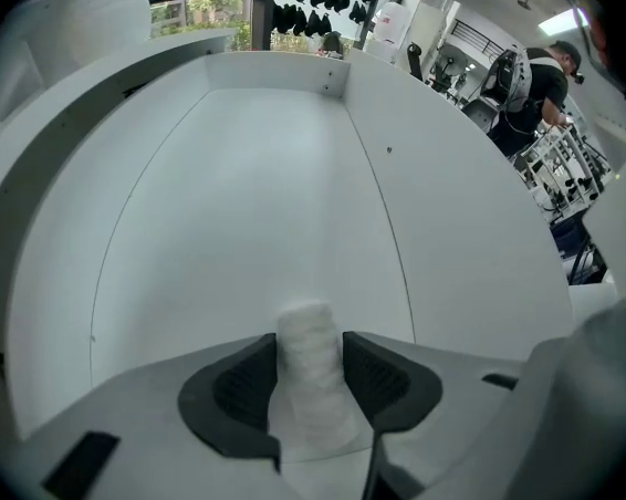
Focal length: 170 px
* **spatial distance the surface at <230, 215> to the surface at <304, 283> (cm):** 8.6
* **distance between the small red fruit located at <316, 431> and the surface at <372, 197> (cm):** Can't see any small red fruit.
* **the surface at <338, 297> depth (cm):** 12.3
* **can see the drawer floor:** Yes.
